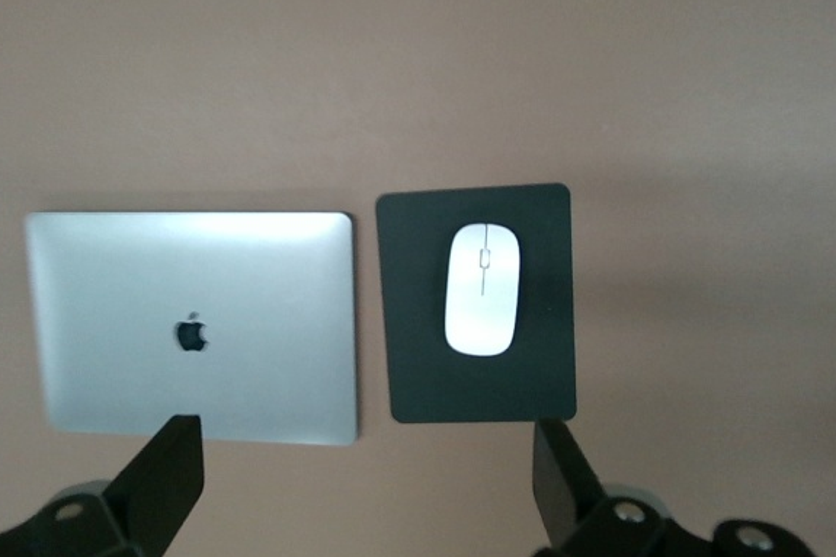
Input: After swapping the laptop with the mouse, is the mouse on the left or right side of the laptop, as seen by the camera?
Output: left
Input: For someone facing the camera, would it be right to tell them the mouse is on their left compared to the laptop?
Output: yes
